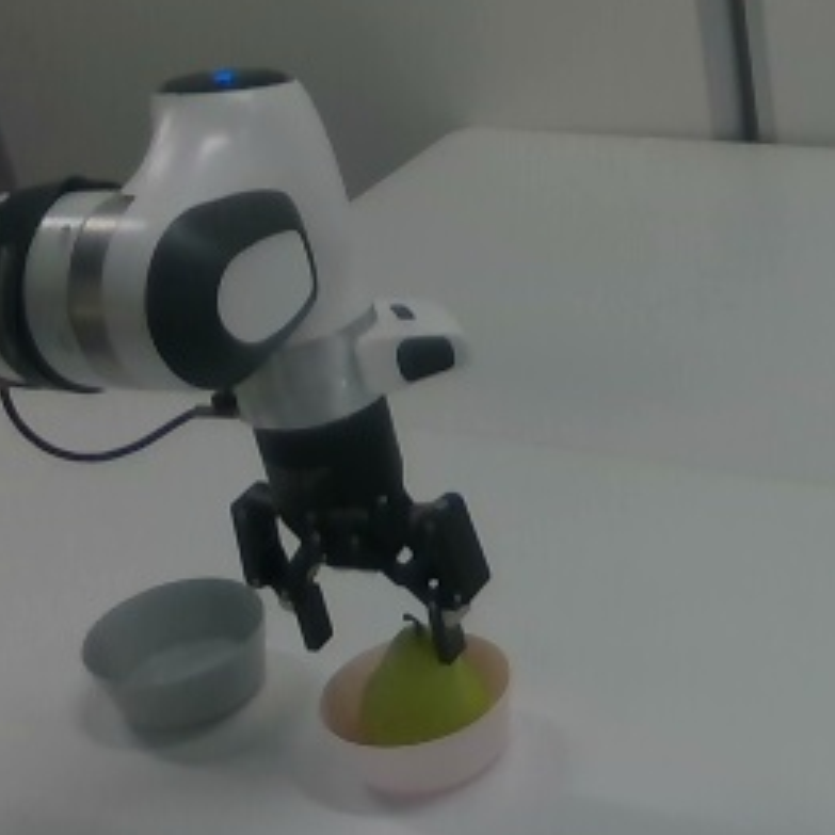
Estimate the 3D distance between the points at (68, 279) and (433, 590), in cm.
28.0
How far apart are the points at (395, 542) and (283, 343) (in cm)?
14.0
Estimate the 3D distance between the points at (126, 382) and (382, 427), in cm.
16.6
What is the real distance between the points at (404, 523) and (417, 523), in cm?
0.7
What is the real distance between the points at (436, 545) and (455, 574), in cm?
2.0
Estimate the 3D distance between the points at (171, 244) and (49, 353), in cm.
9.0
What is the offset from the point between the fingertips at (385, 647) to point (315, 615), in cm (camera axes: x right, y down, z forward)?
-4.3, -1.9, 0.6
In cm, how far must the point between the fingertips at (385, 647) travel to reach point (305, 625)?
4.9
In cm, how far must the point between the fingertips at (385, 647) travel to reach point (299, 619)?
5.4
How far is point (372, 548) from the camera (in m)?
1.09
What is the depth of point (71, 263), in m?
0.92
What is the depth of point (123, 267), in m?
0.90
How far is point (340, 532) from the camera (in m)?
1.10
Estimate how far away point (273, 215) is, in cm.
94.7
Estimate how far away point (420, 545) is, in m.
1.12
